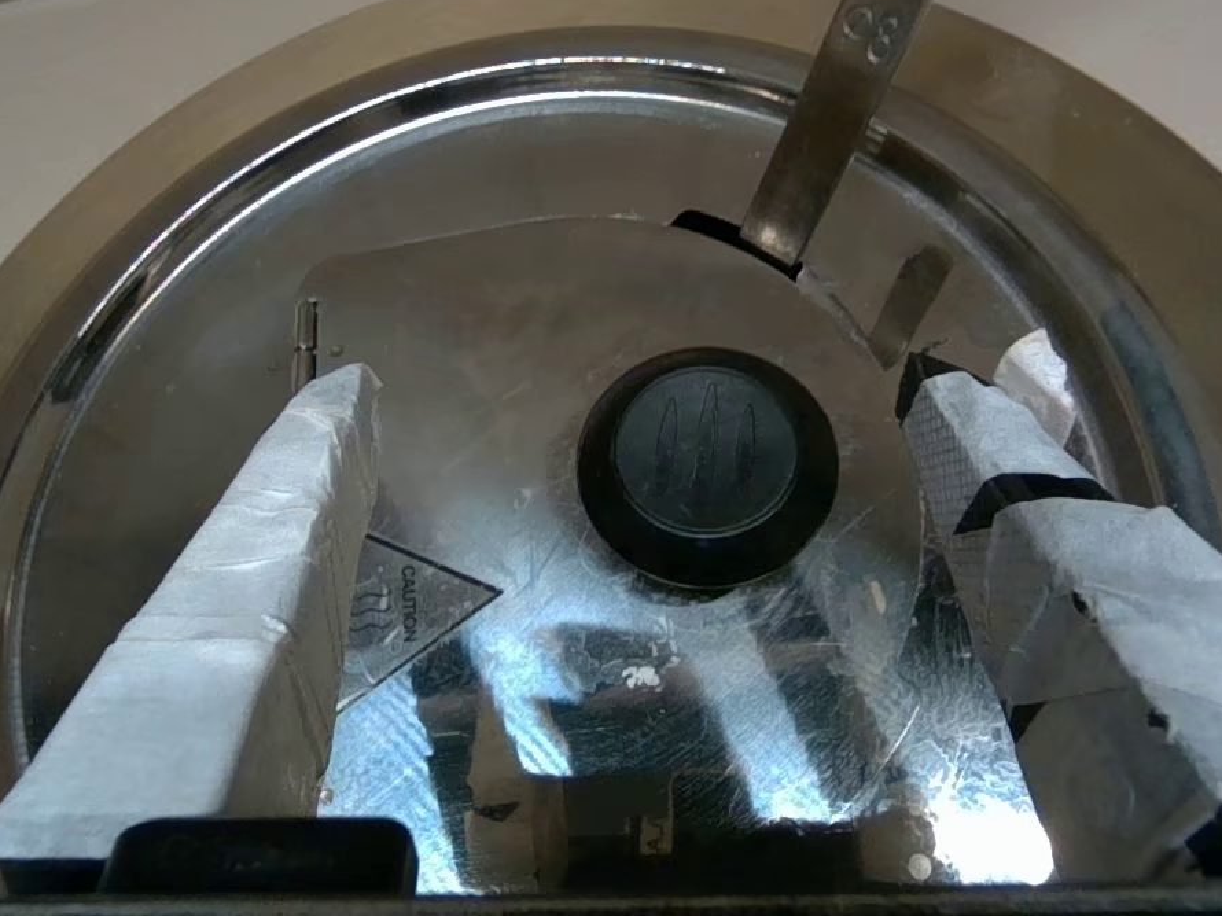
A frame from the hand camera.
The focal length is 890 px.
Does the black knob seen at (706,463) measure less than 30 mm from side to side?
Nope

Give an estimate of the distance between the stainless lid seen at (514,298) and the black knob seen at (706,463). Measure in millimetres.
52

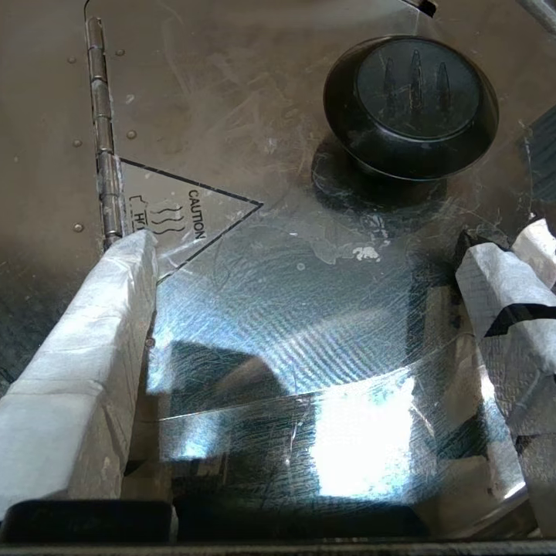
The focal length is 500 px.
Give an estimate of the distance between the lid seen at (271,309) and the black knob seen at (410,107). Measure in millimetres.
44

